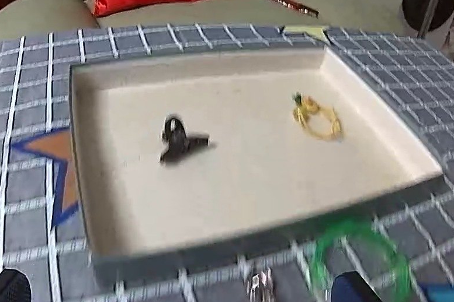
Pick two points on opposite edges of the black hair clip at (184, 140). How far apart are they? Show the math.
Actual span ≈ 3.8 cm
Edge pixels: (162, 139), (208, 142)
Span in pixels = √((208 - 162)² + (142 - 139)²) = 46 px
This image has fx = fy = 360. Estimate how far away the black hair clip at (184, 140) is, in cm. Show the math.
Depth = focal length × actual span / span in pixels = 360 × 3.8 / 46 = 29.7 cm
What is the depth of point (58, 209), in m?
0.25
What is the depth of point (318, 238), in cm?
23.7
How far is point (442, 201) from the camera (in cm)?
26.5
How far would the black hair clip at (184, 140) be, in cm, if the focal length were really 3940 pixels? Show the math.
Depth = focal length × actual span / span in pixels = 3940 × 3.8 / 46 = 325.5 cm
